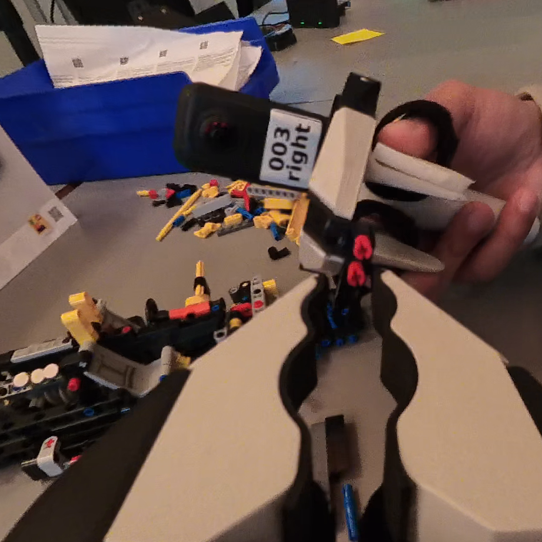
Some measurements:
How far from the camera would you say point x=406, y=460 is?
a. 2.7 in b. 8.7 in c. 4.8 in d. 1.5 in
a
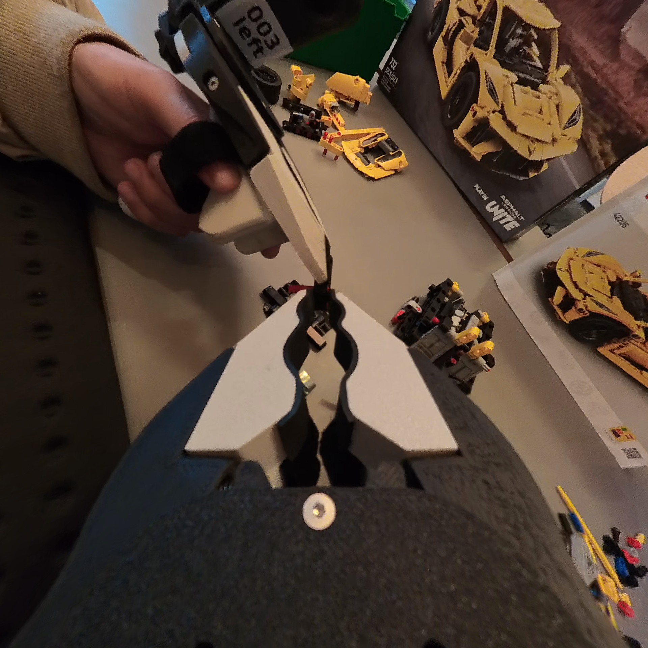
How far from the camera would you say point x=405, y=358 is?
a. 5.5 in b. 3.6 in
b
